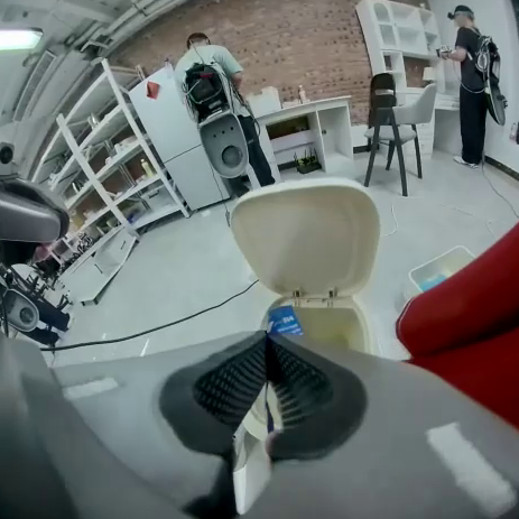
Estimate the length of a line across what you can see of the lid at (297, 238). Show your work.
Real size: about 18.4 cm
Endpoints: (236, 241), (378, 235)
Size in the image = sqrt((378 - 236)^2 + (241 - 235)^2) = 142 px
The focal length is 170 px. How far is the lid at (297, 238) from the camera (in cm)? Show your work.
Distance = focal length * real size / size in the image = 170 * 18.4 / 142 = 22.0 cm
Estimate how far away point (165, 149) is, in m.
1.438
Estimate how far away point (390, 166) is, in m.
1.427
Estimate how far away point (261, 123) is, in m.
1.383
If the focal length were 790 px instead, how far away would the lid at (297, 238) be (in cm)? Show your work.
Distance = focal length * real size / size in the image = 790 * 18.4 / 142 = 102.4 cm
